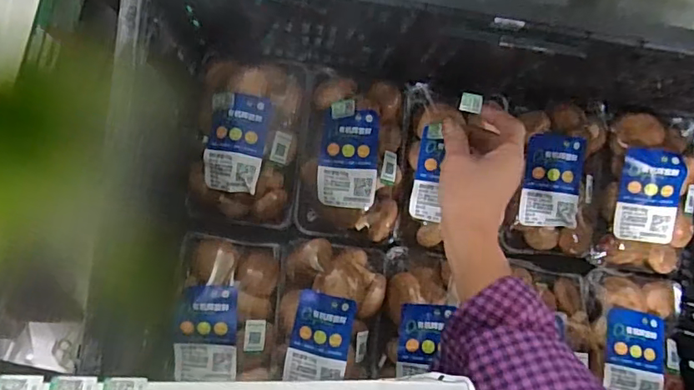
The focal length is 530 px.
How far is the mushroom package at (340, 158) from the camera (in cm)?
54.8
